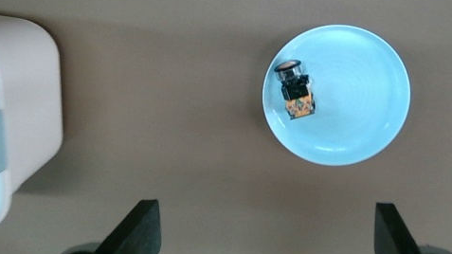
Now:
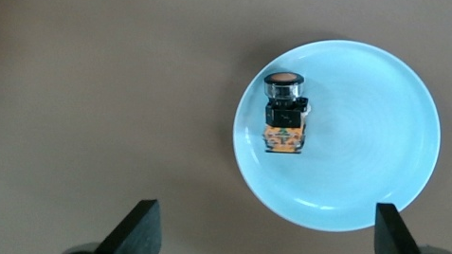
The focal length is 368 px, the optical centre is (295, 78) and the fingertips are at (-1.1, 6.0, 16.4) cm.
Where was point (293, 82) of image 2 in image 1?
[294, 66]
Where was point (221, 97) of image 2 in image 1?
[248, 90]
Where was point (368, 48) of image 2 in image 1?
[339, 27]
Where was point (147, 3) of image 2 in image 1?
[177, 42]
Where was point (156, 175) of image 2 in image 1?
[218, 160]
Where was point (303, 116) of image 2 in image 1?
[308, 86]
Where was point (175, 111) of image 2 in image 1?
[219, 110]
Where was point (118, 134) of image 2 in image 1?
[184, 139]
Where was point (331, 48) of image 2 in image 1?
[313, 35]
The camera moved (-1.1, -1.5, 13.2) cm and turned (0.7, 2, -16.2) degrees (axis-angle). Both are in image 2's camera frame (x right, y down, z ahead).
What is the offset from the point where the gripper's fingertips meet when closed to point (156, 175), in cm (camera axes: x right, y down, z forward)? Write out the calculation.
Match in image 1: (218, 160)
Lens distortion: small
With the camera's turn undone = (218, 160) rotated by (-0.7, -2, 16.2) degrees = (184, 139)
Shift in y = 139 - 175 = -36 px
Pixels from centre = 139 - 78 = 61 px
Depth = (focal length × move down - pixels from centre × move ahead) / shift = (368 × (-1.5) - 61 × 13.2) / (-36) = (-552 - 805.2) / (-36) = -1357.2 / (-36) = 37.7 cm
Right of the camera = (x - centre x) × depth / focal length = (156 - 295) × 37.7 / 368 = -14.2 cm
Down from the camera = (y - centre y) × depth / focal length = (175 - 78) × 37.7 / 368 = 9.9 cm
Offset = (right, down, depth) - fingertips = (-14.2, 9.9, 37.7) - (-1.1, 6.0, 16.4) = (-13.1, 3.9, 21.3) cm
Would the fingertips close on that exact spot? no
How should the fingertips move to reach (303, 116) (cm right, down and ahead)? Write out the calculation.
Match in image 1: (308, 86)
Lens distortion: small
With the camera's turn undone = (308, 86) rotated by (-0.7, -2, 16.2) degrees = (292, 92)
Shift in y = 92 - 116 = -24 px
Pixels from centre = 92 - 78 = 14 px
Depth = (focal length × move down - pixels from centre × move ahead) / shift = (368 × (-1.5) - 14 × 13.2) / (-24) = (-552 - 184.8) / (-24) = -736.8 / (-24) = 30.7 cm
Right of the camera = (x - centre x) × depth / focal length = (303 - 295) × 30.7 / 368 = 0.7 cm
Down from the camera = (y - centre y) × depth / focal length = (116 - 78) × 30.7 / 368 = 3.2 cm
Offset = (right, down, depth) - fingertips = (0.7, 3.2, 30.7) - (-1.1, 6.0, 16.4) = (1.8, -2.8, 14.3) cm
Would the fingertips close on that exact spot? no
